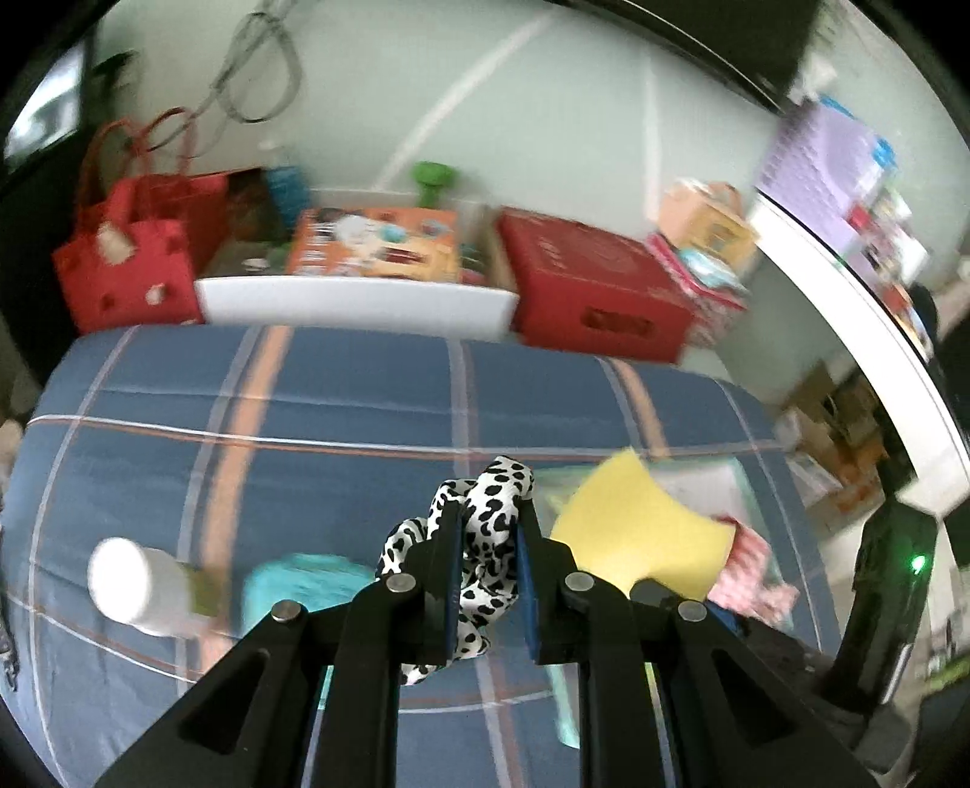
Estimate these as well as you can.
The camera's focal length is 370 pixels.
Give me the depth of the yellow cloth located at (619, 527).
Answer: roughly 17.7 centimeters
